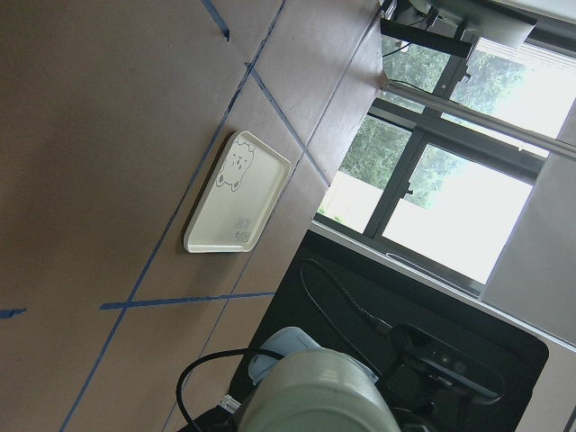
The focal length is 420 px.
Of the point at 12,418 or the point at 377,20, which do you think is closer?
the point at 12,418

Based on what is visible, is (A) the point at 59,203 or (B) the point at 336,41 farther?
(B) the point at 336,41

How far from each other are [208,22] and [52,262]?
325 millimetres

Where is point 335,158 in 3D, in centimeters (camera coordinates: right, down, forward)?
(14.6, -18.6, 130.6)

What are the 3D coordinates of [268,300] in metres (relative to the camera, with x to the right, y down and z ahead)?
(-0.063, 0.260, 1.332)

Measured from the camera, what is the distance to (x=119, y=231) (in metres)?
0.522

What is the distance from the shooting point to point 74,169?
0.416m

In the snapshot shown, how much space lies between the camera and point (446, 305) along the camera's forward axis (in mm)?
2040

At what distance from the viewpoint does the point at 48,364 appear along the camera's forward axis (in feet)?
1.676

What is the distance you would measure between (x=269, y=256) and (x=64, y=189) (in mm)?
755

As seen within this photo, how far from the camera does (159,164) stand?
534 mm

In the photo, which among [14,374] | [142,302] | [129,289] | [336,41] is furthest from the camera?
[336,41]

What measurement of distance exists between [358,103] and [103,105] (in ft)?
3.159

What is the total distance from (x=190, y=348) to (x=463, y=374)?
69.1 cm

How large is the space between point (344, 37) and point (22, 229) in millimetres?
762

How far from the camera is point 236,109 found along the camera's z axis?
0.643 metres

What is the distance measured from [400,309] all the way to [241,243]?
4.577ft

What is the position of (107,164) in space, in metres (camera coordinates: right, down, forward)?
(-0.196, -0.059, 0.453)

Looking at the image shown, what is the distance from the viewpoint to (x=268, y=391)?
16.8 centimetres

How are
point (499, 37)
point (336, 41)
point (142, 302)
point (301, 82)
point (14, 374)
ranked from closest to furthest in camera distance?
point (14, 374)
point (142, 302)
point (301, 82)
point (336, 41)
point (499, 37)

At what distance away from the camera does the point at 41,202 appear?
1.308 feet

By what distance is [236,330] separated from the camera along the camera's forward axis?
116.0 cm
